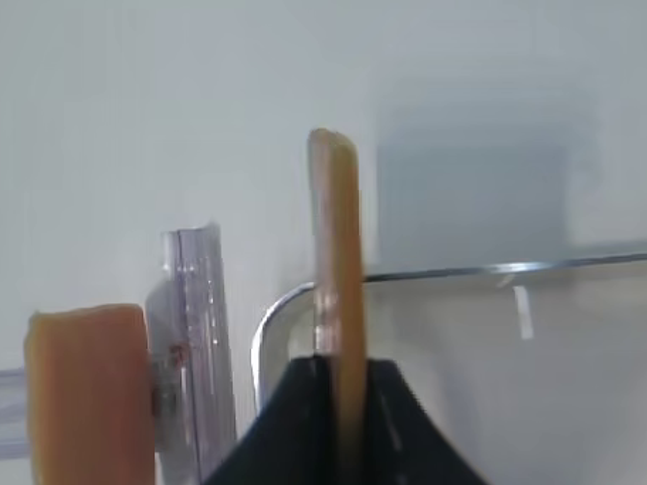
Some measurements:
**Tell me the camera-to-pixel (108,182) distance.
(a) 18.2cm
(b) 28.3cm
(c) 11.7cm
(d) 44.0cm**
b

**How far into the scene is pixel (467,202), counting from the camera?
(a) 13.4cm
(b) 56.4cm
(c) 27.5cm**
c

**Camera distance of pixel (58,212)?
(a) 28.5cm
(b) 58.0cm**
a

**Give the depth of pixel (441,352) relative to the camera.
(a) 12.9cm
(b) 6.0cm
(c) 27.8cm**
c

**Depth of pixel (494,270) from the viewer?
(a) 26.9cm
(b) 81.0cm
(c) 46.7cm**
a

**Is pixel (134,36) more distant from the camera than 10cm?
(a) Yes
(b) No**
a

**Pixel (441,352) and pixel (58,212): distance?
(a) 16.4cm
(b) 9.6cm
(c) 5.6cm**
a

